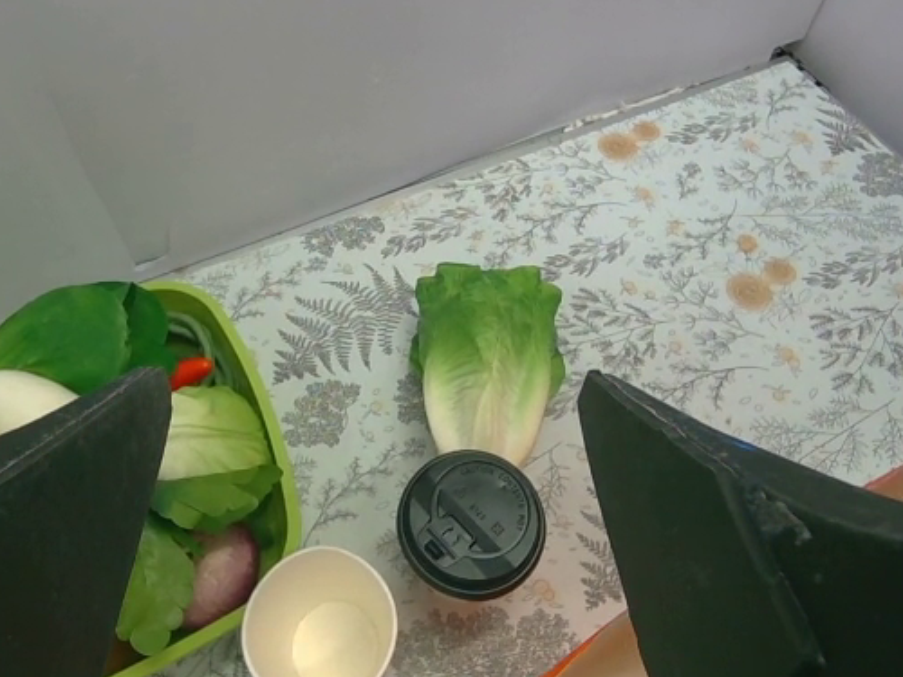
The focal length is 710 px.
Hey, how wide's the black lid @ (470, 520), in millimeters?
The black lid @ (470, 520): about 88 mm.
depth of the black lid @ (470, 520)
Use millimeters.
Somewhere near 422 mm.
